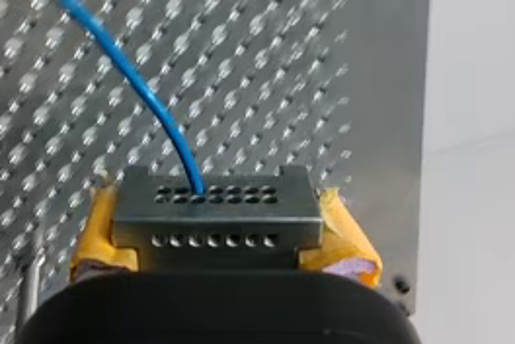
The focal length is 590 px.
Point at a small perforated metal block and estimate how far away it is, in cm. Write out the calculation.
Position in the image: (240, 227)
Opposite edges: (114, 217), (320, 217)
Apparent span = 320 − 114 = 206 px
Real span ≈ 4.0 cm
Distance from the camera = focal length × real span / apparent span = 590 × 4.0 / 206 = 11.5 cm
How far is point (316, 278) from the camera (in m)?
0.087
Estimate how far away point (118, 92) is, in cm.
31.0
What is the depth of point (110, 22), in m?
0.288
